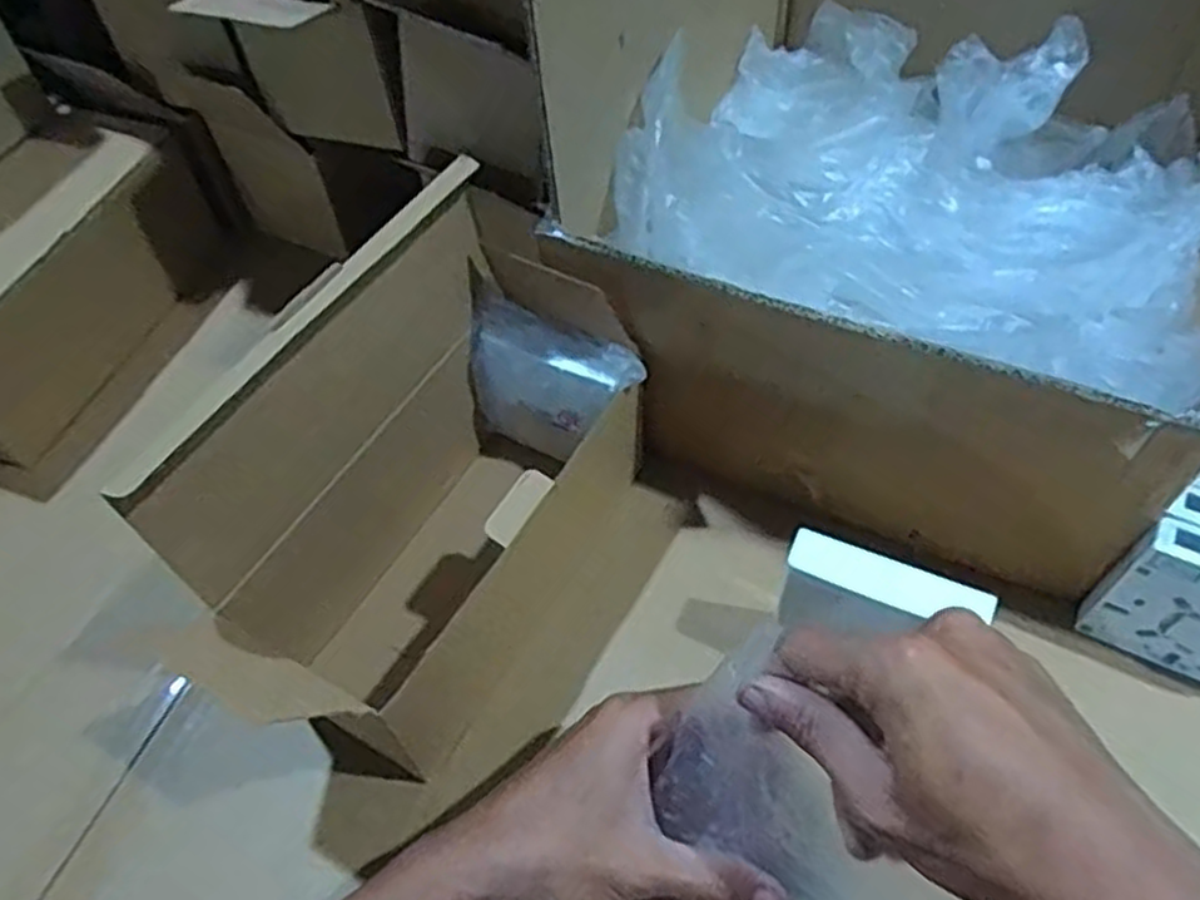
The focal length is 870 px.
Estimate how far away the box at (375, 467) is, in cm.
41.3
